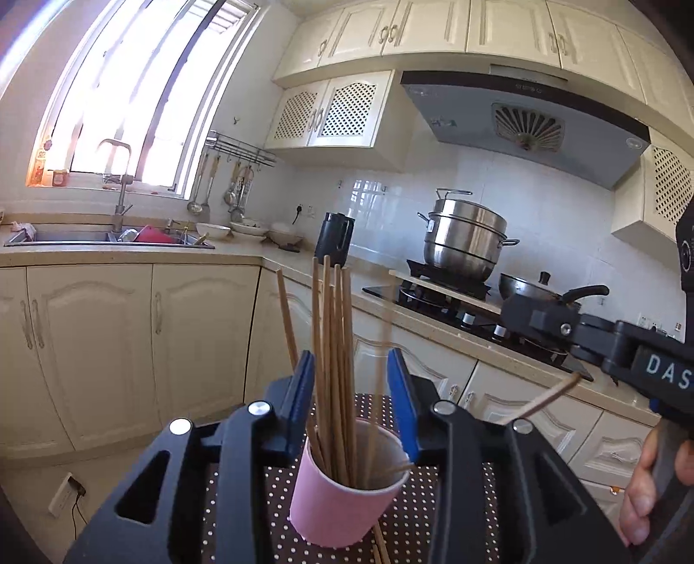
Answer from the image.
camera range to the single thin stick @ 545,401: 4 in
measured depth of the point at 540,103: 19 in
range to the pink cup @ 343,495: 5 in
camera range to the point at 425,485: 10 in
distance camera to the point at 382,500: 5 in
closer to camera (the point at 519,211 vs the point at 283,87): the point at 519,211
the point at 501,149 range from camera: 36 in
